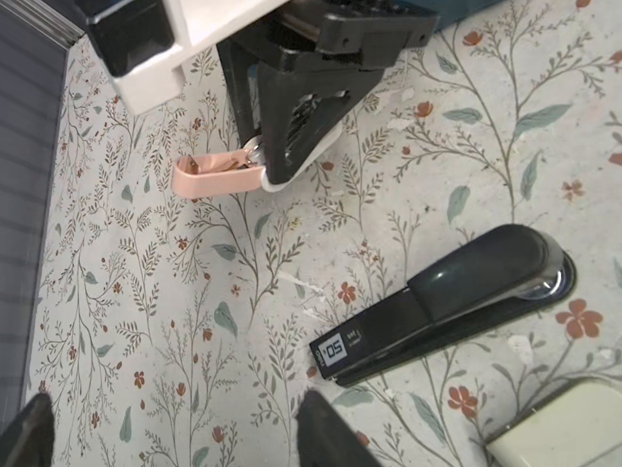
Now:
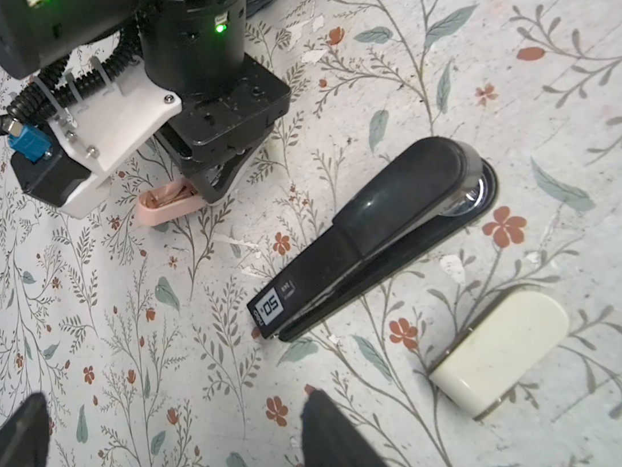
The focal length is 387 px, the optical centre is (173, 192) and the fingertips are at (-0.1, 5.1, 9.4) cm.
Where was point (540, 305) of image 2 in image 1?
[610, 400]
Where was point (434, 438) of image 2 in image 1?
out of view
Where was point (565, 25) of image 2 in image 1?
out of view
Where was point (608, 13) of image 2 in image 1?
out of view
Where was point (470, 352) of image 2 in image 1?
[532, 430]
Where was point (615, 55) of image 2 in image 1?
out of view
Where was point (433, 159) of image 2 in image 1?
[515, 245]
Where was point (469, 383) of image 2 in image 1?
[528, 460]
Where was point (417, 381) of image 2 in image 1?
[472, 450]
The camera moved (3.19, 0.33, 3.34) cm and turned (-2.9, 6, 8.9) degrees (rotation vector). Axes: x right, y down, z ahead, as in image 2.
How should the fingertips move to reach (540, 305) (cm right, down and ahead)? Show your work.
Match in image 1: (610, 400)
Lens distortion: small
Without the rotation = (610, 400) rotated by (2.9, -6, -8.9) degrees = (541, 298)
Disparity in y = 298 - 305 = -7 px, too small to triangulate
Depth by eye: about 15.9 cm
Right of the camera: about 15.1 cm
Down from the camera: about 4.3 cm
Offset = (right, down, depth) - fingertips = (15.1, 4.3, 15.9) - (-0.1, 5.1, 9.4) = (15.2, -0.8, 6.5) cm
Is that point where the fingertips would close? no
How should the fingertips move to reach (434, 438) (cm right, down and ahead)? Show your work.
Match in image 1: out of view, so can't triangulate
Depth by eye: about 20.6 cm
Right of the camera: about 13.9 cm
Down from the camera: about 12.3 cm
Offset = (right, down, depth) - fingertips = (13.9, 12.3, 20.6) - (-0.1, 5.1, 9.4) = (14.0, 7.2, 11.2) cm
Is that point where the fingertips would close? no
